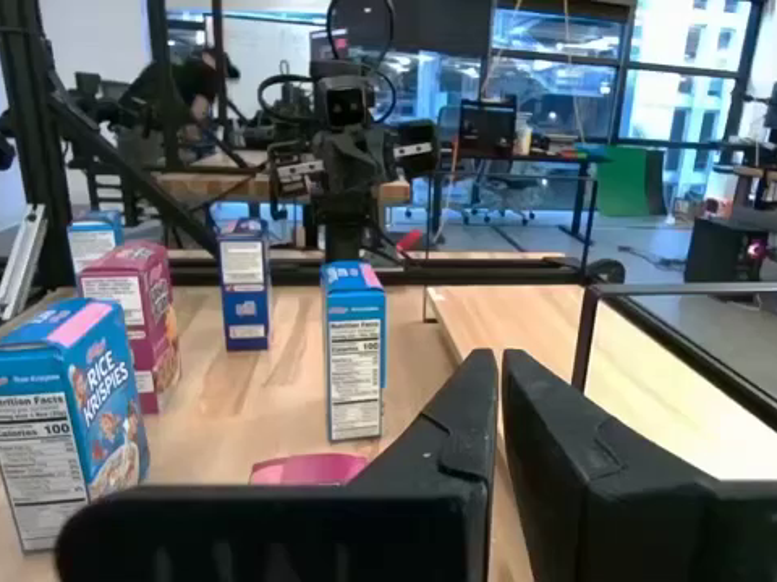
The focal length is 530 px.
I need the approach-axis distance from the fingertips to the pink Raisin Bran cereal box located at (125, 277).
Approx. 260 mm.
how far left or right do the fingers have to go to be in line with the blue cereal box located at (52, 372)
Left: 210 mm.
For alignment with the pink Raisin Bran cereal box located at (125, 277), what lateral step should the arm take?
Left: 251 mm.
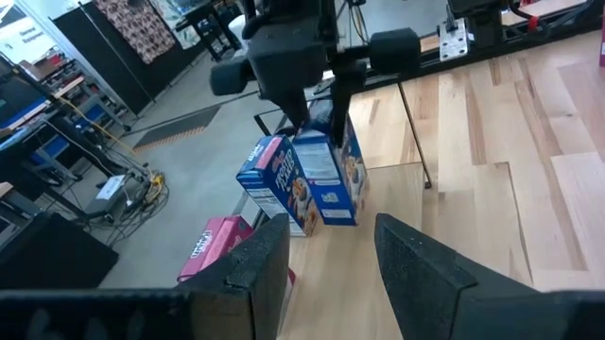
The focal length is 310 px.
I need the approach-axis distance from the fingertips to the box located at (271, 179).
Approx. 230 mm.
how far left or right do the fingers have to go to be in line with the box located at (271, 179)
Left: 49 mm.
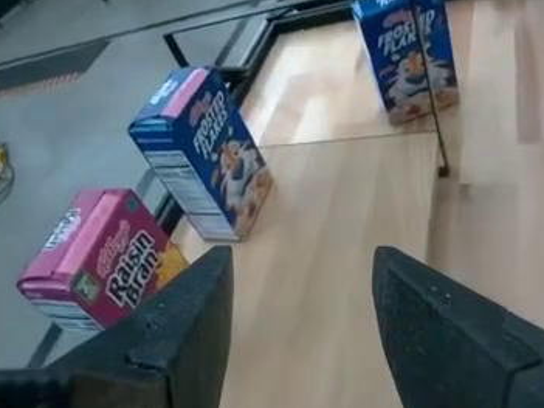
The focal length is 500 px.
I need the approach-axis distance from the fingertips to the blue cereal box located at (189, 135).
Approx. 239 mm.
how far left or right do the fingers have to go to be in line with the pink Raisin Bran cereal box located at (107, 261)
Left: 93 mm.
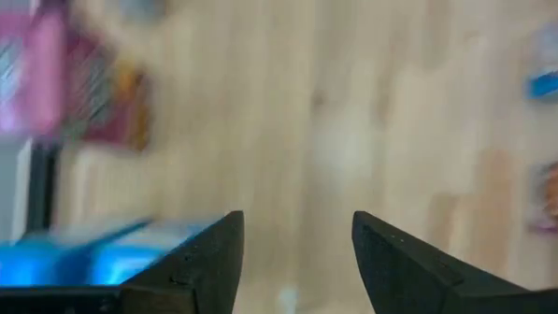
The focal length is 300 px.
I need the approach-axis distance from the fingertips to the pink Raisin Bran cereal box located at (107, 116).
Approx. 100 mm.
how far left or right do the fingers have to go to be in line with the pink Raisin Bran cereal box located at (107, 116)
Left: 117 mm.
